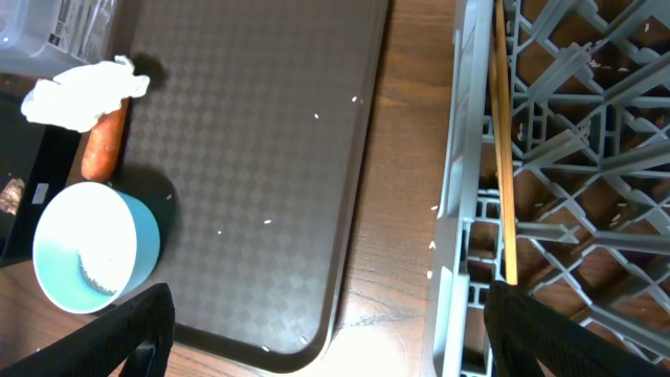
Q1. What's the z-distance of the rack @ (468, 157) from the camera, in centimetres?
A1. 19.5 cm.

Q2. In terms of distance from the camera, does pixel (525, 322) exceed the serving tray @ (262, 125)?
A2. No.

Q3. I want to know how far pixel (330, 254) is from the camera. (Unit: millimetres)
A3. 306 mm.

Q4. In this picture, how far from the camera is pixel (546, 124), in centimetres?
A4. 26.5 cm.

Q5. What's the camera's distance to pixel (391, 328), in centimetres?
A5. 29.2 cm.

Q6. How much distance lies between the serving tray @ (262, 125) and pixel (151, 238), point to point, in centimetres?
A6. 15.3 cm.

